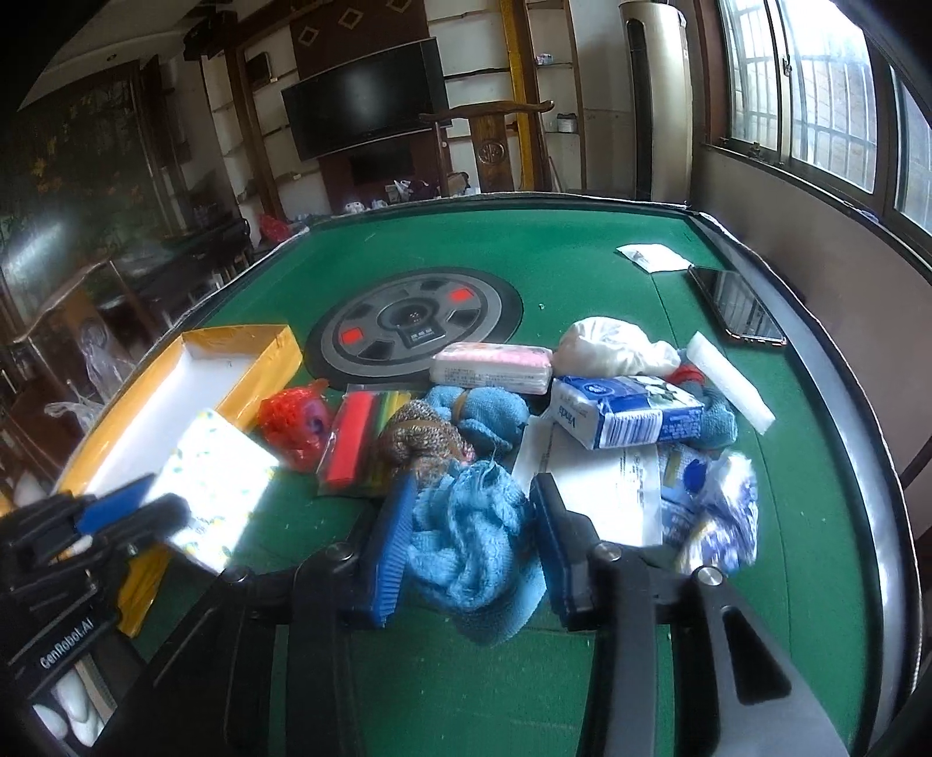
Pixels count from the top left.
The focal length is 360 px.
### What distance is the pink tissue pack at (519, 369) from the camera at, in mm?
221 millimeters

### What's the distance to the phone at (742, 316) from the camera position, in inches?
11.0 inches

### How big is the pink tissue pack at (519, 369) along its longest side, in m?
0.077 meters

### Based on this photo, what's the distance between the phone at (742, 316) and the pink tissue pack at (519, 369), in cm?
26.3 centimeters

